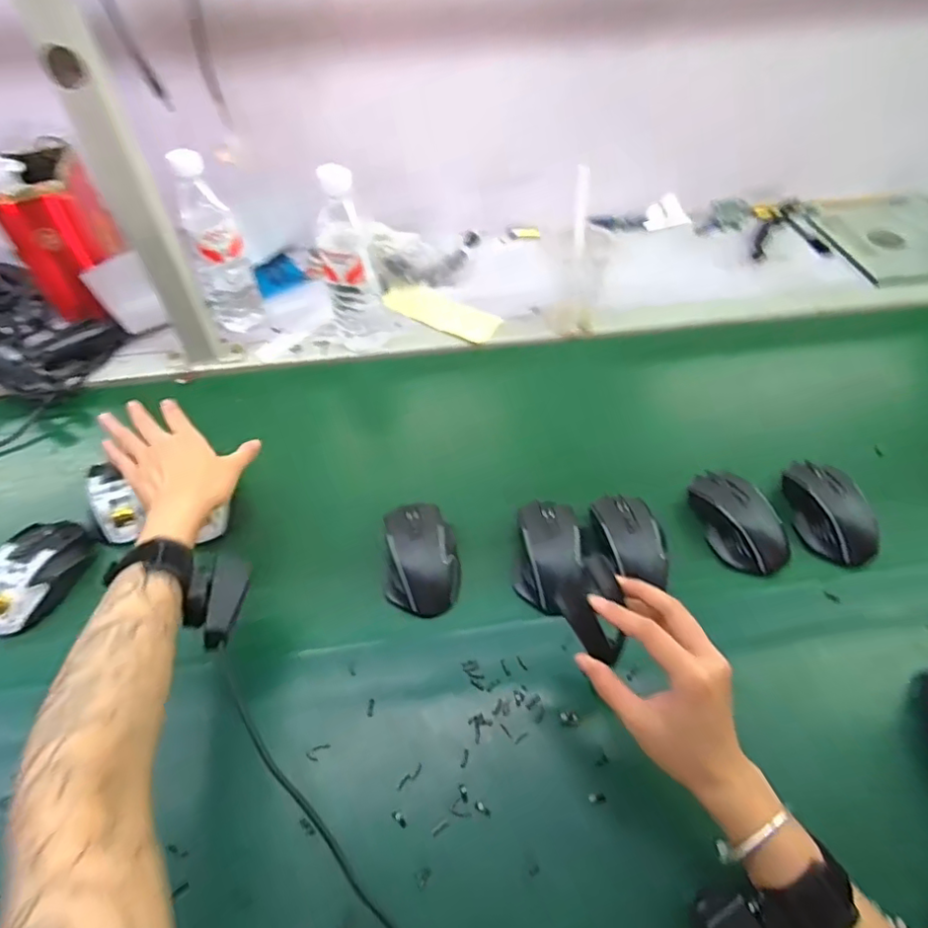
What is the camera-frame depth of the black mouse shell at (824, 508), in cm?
60.0
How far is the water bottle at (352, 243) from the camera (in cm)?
71.3
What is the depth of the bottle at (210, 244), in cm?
75.0
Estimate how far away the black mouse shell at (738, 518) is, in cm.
59.1
